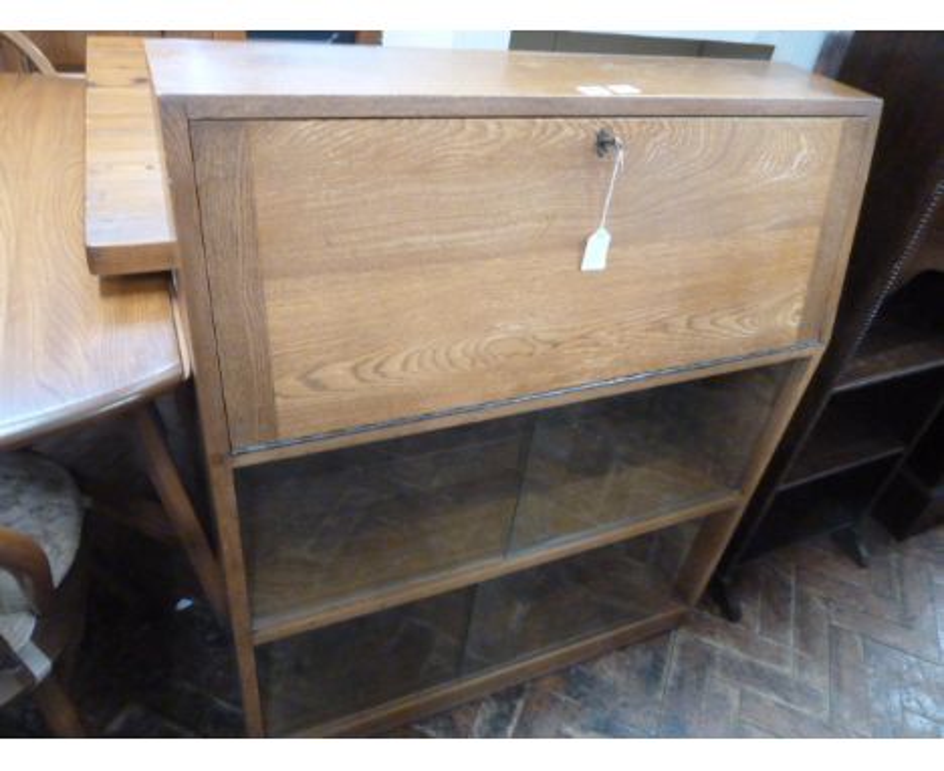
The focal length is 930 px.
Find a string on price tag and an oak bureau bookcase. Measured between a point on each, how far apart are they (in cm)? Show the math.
String on price tag: pixel (602, 231), depth ≈ 116.3 cm
Oak bureau bookcase: pixel (487, 344), depth ≈ 119.4 cm
Offset across the image ≈ 20.1 cm
Depth offset = 119.4 − 116.3 = 3.1 cm
Total distance = √(offset across the image² + depth offset²) = √(20.1² + 3.1²) = 20.3 cm
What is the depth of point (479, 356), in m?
1.199
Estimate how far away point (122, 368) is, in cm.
115.5
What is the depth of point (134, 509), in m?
1.680
